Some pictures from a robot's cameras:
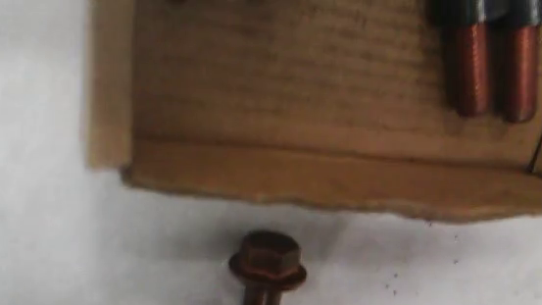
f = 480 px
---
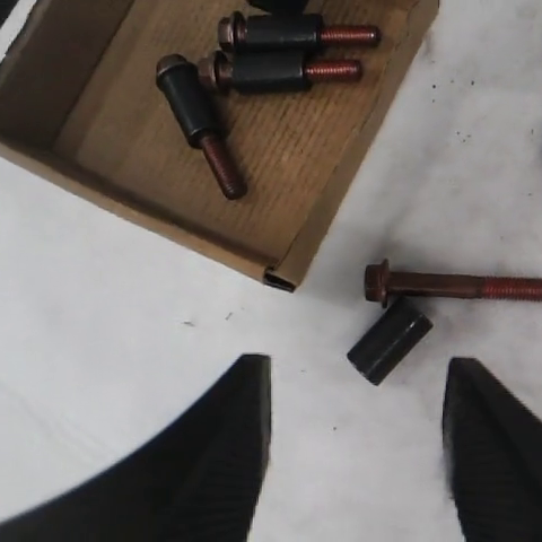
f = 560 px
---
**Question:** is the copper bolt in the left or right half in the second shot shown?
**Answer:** Right

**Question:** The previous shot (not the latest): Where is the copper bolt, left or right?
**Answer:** Right

